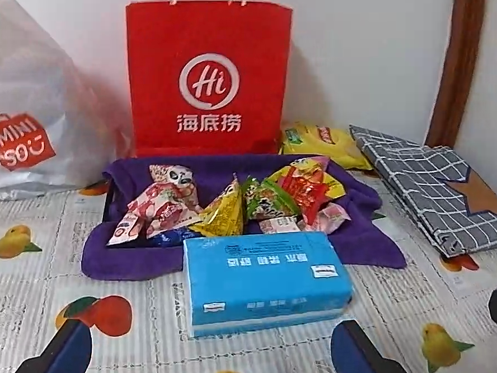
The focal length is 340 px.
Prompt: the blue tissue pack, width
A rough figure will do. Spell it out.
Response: nine centimetres

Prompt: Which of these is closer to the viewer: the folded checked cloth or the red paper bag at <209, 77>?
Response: the red paper bag

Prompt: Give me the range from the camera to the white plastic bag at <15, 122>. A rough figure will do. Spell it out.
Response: forty centimetres

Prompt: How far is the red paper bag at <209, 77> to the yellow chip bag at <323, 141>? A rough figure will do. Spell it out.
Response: twenty-four centimetres

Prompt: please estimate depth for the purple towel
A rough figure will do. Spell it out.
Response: forty-one centimetres

